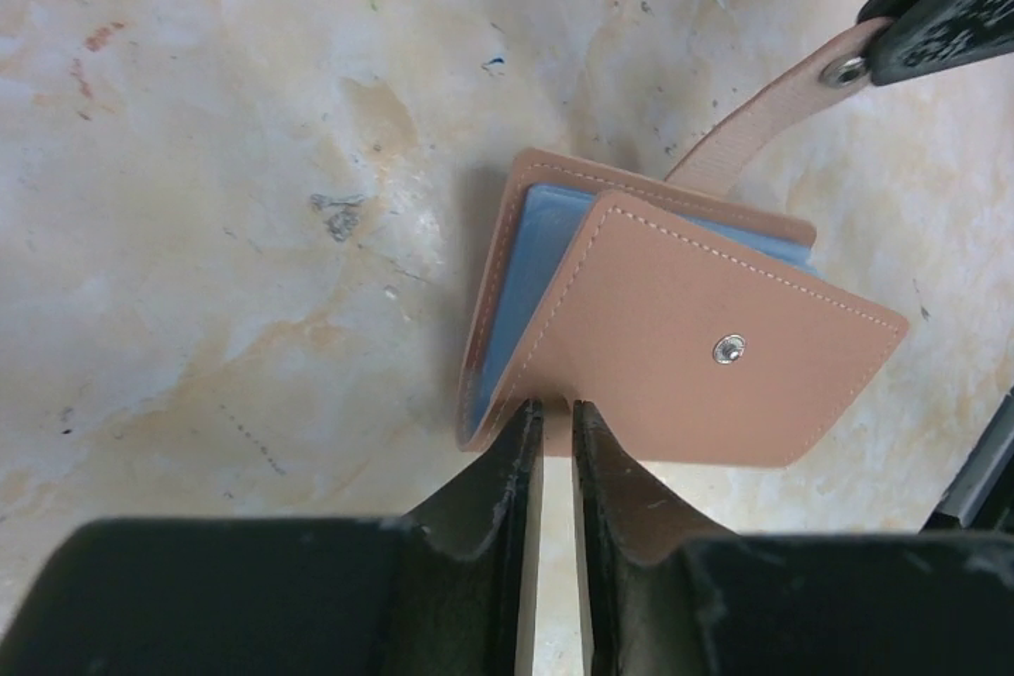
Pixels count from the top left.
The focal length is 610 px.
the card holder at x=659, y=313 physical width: 2.9 in
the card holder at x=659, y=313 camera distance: 5.7 in
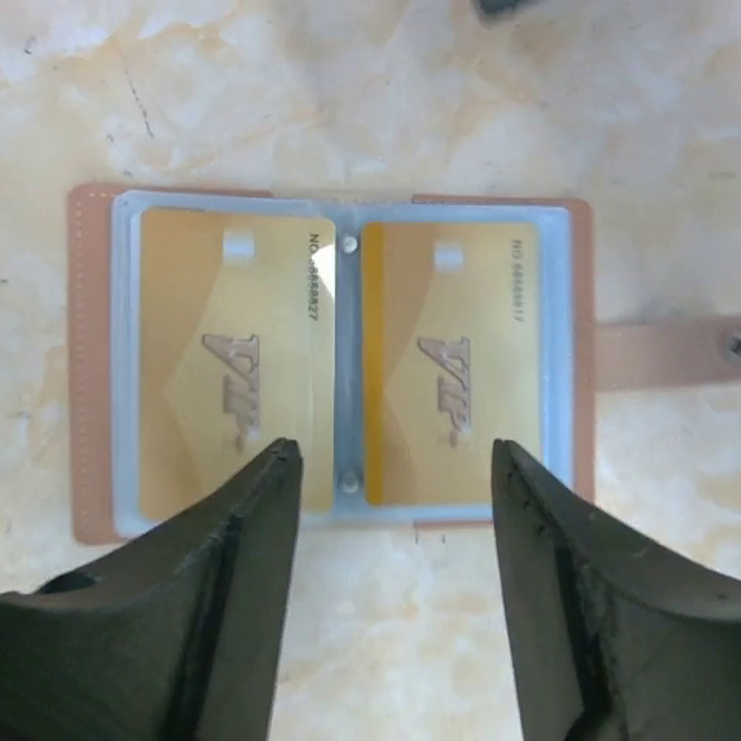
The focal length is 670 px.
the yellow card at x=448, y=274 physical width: 2.1 in
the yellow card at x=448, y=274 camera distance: 7.9 in
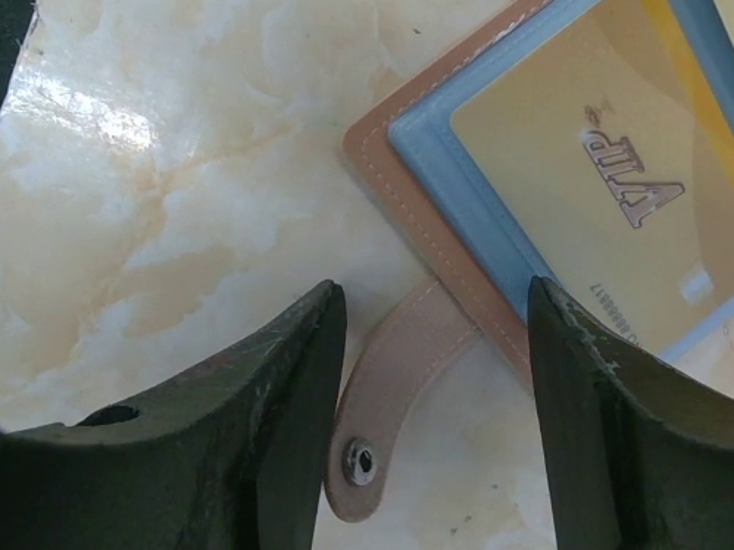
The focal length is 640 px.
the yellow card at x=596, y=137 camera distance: 5.5 in
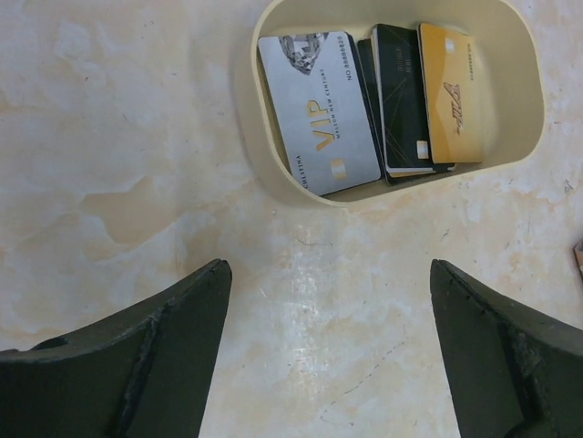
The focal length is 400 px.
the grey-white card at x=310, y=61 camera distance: 8.4 in
